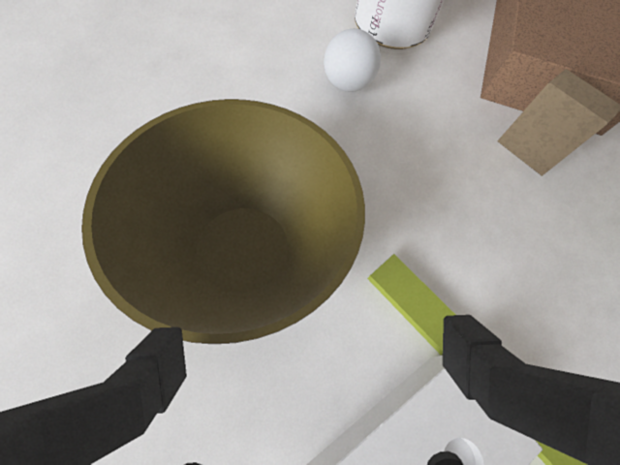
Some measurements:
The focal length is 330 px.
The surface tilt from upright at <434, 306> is 90°.
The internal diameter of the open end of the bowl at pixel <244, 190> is 0.109 m.
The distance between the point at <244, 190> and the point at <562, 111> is 0.194 m.
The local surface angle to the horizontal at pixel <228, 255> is 0°.
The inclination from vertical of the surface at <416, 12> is 0°.
